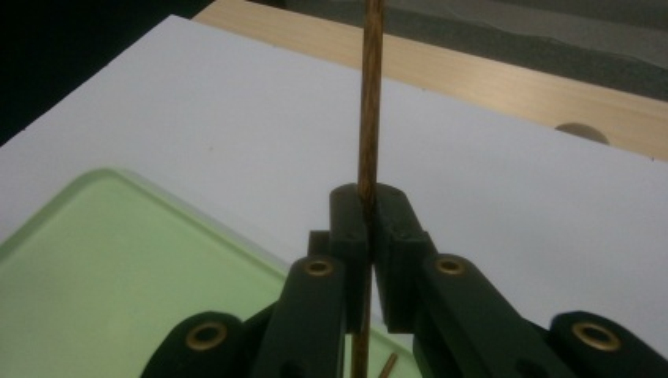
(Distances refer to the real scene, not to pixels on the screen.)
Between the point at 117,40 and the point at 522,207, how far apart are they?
62.9 centimetres

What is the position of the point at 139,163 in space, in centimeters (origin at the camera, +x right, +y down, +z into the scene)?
(-20.2, -2.7, 35.6)

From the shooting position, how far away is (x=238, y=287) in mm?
261

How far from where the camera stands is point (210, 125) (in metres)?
0.372

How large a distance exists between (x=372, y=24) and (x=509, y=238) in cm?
21.9

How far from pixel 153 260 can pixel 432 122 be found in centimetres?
27.8

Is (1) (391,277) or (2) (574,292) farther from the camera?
(2) (574,292)

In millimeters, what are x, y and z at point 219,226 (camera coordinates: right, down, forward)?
(-99, 32, 298)

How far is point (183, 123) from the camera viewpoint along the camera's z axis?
1.247 feet

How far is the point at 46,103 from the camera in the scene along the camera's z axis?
485 millimetres

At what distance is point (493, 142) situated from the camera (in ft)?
1.000

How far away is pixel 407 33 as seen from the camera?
1.403m

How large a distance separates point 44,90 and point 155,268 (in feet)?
1.286

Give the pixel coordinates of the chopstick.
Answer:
(371, 95)

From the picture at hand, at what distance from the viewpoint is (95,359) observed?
248 mm

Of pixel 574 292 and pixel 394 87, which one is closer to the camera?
pixel 574 292

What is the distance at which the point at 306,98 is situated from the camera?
14.70 inches

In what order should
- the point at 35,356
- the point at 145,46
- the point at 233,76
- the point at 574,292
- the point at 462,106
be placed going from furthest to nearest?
the point at 145,46
the point at 233,76
the point at 462,106
the point at 35,356
the point at 574,292
